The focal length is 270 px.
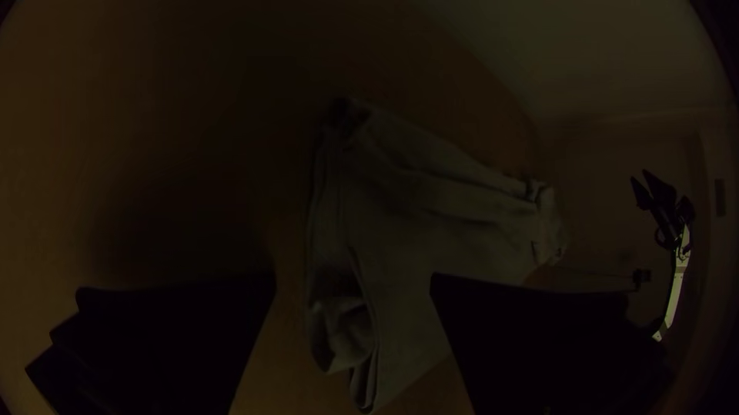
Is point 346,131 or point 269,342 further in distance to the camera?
point 346,131

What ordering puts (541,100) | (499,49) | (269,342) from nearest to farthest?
1. (269,342)
2. (499,49)
3. (541,100)

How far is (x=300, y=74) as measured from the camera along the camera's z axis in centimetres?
14.1

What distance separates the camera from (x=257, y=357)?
10.6cm

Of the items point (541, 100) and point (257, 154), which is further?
point (541, 100)

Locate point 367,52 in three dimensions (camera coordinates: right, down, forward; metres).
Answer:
(0.012, -0.125, 0.183)

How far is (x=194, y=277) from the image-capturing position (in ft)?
0.313

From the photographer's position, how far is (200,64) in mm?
102

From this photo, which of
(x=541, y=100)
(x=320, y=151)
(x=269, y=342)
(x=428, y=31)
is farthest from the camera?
(x=541, y=100)

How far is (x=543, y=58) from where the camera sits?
0.391 m

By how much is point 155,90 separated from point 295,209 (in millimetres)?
92

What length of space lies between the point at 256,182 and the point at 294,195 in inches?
0.82

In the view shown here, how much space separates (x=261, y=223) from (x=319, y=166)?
0.130ft

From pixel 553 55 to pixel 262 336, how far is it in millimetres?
666

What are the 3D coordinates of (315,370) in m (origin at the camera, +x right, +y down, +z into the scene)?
(-0.019, 0.085, 0.122)

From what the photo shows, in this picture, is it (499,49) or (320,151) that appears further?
(499,49)

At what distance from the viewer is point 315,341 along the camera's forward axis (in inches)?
4.64

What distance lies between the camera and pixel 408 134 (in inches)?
6.59

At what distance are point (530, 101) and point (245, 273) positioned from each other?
822mm

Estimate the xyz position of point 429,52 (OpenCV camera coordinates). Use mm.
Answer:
(89, -183, 260)

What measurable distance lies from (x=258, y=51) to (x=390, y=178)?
107 mm

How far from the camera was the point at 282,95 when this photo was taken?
0.434 ft

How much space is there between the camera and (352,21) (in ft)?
0.587
